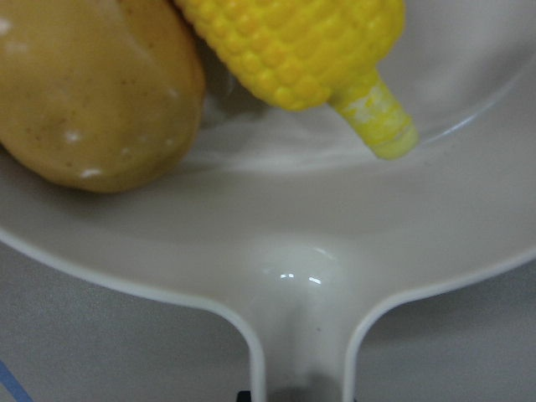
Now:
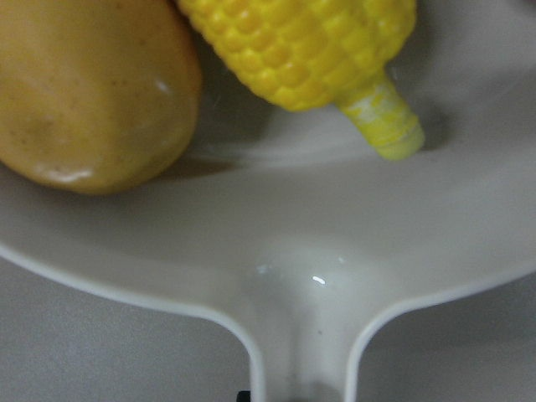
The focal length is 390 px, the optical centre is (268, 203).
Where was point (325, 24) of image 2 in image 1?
moved
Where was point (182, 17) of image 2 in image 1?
moved
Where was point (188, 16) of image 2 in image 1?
moved
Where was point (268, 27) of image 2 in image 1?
moved
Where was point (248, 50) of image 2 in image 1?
moved
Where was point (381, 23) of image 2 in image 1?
moved
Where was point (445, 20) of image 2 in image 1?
out of view
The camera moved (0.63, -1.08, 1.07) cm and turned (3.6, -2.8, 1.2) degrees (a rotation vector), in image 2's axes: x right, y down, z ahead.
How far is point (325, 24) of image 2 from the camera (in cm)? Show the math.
Match in image 1: it moved, so can't triangulate
Depth by eye ~ 9.6 cm
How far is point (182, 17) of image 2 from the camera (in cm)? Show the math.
Match in image 1: it moved, so can't triangulate
Depth by eye ~ 11.2 cm
